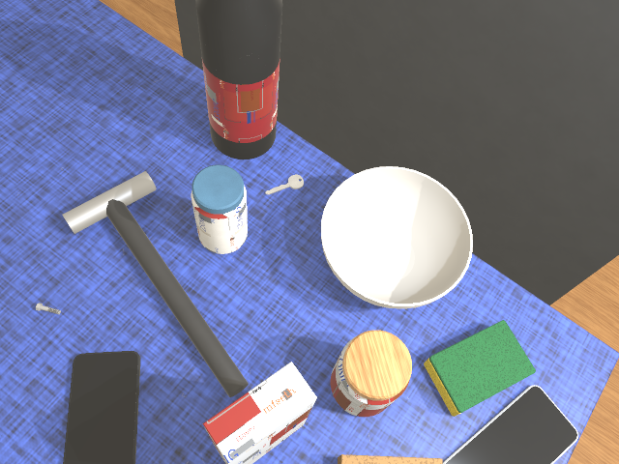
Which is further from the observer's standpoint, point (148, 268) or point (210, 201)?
point (148, 268)

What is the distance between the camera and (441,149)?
1180mm

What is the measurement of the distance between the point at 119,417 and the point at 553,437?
1.584 ft

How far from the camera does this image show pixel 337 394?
0.664m

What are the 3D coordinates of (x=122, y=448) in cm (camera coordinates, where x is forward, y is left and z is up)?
(64.4, 19.5, -22.5)

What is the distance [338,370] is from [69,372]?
0.978ft

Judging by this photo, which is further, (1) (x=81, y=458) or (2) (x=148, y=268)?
(2) (x=148, y=268)

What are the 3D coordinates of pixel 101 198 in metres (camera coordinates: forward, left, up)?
(0.745, 0.251, 0.040)

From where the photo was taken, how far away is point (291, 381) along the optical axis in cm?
52.5

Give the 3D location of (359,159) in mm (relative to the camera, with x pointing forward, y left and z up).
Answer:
(1391, -115, 168)

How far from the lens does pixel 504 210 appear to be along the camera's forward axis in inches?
47.06

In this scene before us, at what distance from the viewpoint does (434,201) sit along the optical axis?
760 millimetres

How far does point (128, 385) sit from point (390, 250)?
347 millimetres

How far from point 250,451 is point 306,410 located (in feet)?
0.195

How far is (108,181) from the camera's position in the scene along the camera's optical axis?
78.5 cm

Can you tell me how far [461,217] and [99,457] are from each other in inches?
18.99

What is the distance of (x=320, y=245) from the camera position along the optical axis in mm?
771

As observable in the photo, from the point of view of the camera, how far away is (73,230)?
0.734 metres

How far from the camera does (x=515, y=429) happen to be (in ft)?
2.236

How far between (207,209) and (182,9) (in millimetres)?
905
